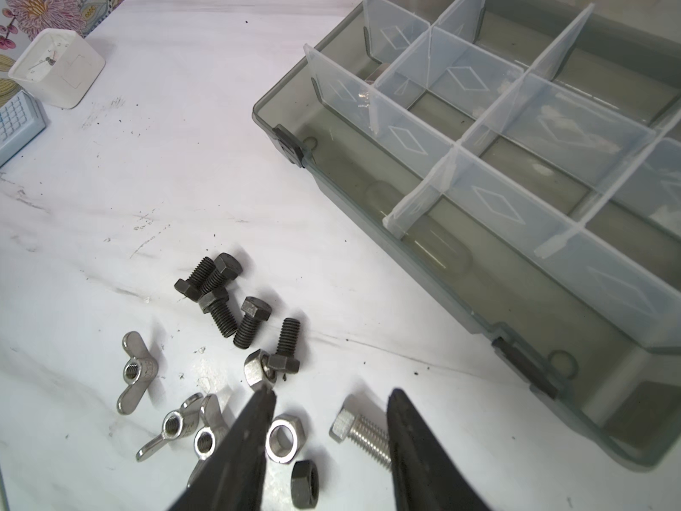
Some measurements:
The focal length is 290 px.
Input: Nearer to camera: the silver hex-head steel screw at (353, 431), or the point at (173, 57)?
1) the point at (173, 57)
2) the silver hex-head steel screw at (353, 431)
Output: 2) the silver hex-head steel screw at (353, 431)
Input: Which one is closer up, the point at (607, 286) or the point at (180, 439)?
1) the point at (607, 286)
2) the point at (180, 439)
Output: 1) the point at (607, 286)
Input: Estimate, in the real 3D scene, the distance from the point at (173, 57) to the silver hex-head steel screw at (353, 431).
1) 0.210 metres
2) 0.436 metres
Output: 2) 0.436 metres
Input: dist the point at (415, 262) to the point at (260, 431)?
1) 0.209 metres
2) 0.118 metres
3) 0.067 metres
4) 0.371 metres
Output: 2) 0.118 metres
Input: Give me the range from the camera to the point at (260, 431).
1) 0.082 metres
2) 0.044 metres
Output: 1) 0.082 metres
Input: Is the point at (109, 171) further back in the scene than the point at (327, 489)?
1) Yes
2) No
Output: 1) Yes
